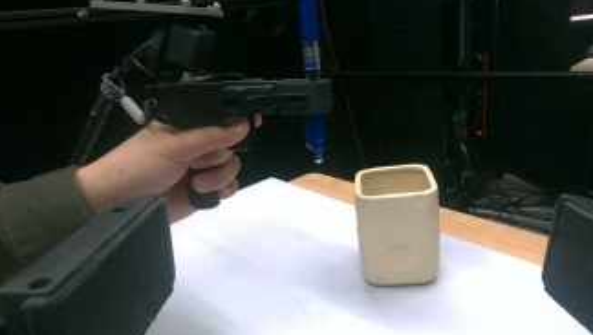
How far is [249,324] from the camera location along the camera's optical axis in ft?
1.262

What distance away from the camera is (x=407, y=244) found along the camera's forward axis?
1.258 ft

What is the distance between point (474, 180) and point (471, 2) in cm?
88.5

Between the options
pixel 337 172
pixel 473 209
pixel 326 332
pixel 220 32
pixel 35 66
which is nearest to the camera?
pixel 326 332

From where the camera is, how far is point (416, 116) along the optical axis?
1598 mm

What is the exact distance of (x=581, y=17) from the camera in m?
1.345

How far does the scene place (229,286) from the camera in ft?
1.480

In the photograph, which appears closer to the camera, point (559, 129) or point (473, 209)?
point (559, 129)

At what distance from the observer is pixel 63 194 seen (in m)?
0.296

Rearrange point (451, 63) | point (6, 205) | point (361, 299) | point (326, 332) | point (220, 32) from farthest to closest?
point (451, 63), point (220, 32), point (361, 299), point (326, 332), point (6, 205)

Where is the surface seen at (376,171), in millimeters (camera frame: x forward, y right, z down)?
(441, 89, 4)

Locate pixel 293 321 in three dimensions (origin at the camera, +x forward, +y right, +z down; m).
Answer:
(0.382, -0.002, 0.150)

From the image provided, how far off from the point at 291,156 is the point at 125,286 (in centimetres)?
155.7

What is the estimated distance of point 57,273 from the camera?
0.203 ft

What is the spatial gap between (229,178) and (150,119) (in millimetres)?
79

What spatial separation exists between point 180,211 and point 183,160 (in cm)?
5.8

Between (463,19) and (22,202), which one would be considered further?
(463,19)

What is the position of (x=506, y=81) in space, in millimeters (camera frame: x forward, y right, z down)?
(1056, 566, -232)

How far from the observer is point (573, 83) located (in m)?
0.960

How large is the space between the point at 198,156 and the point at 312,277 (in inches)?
8.40

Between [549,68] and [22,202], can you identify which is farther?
[549,68]

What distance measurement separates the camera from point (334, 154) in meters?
1.646

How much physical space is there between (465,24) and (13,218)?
212.5 centimetres
